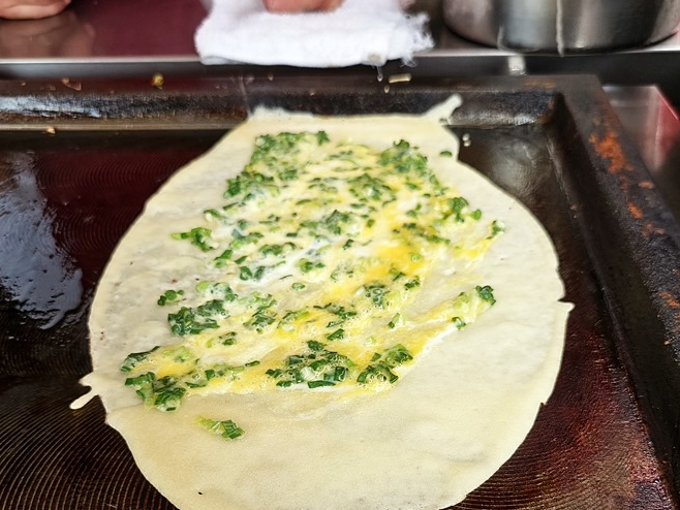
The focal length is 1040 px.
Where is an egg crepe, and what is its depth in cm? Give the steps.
Location: (325, 329)
Endpoints: (92, 394), (553, 253)
Size in pixels = sqrt((553 - 92)^2 + (394 - 253)^2) = 482 px
Real size: about 28.7 cm
Depth = focal length * real size / size in pixels = 1040 * 28.7 / 482 = 61.9 cm
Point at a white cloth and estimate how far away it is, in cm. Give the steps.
Location: (312, 32)
Endpoints: (195, 32), (426, 28)
Size in pixels = sqrt((426 - 195)^2 + (32 - 28)^2) = 231 px
Real size: about 18.5 cm
Depth = focal length * real size / size in pixels = 1040 * 18.5 / 231 = 83.3 cm
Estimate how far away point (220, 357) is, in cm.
60.9
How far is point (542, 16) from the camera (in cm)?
80.0
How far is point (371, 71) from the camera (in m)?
0.838
